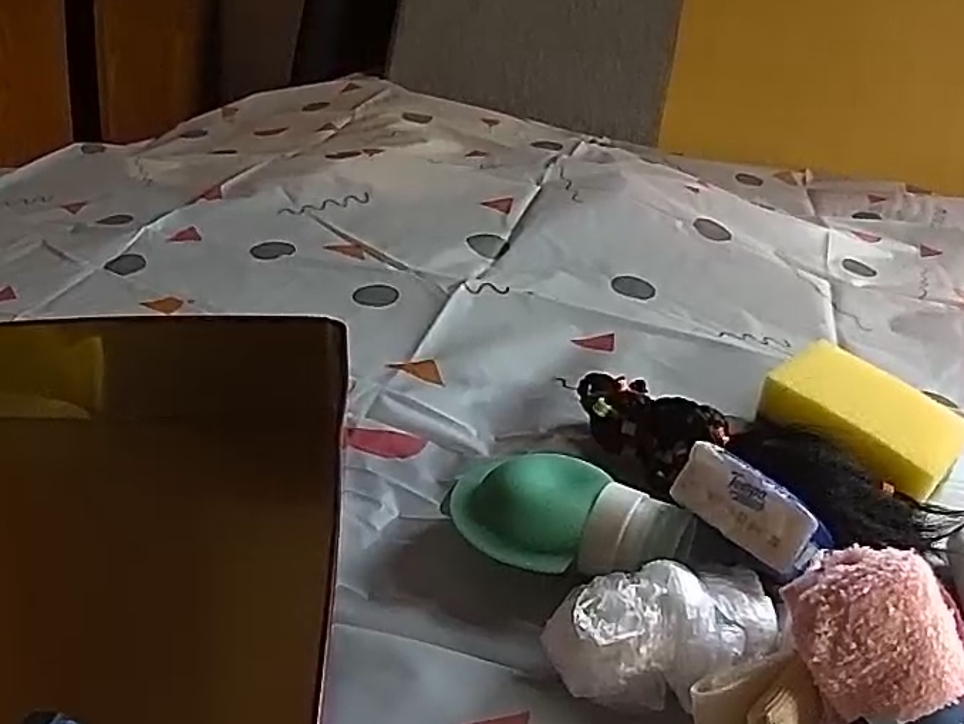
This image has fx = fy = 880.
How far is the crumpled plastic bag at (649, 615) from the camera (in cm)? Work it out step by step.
True size: about 4.4 cm
Opposite edges: (622, 572), (695, 688)
Apparent size = sqrt((695 - 622)^2 + (688 - 572)^2) = 137 px
Depth = focal length * true size / apparent size = 880 * 4.4 / 137 = 28.3 cm
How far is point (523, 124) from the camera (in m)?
0.850
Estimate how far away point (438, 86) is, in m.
1.054
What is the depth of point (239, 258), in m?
0.556
